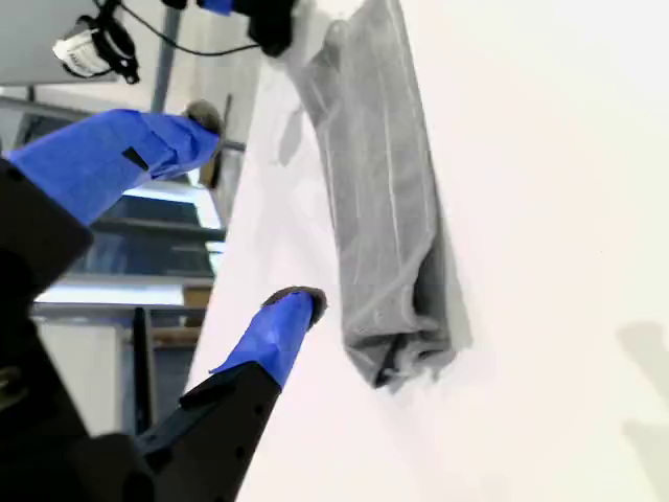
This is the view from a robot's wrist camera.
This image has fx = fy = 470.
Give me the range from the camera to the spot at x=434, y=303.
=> roughly 31.0 centimeters
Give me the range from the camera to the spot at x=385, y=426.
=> roughly 35.1 centimeters
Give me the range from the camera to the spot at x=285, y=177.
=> roughly 57.6 centimeters
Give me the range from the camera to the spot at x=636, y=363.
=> roughly 19.9 centimeters
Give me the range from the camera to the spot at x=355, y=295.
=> roughly 36.0 centimeters
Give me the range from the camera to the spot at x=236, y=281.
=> roughly 73.6 centimeters
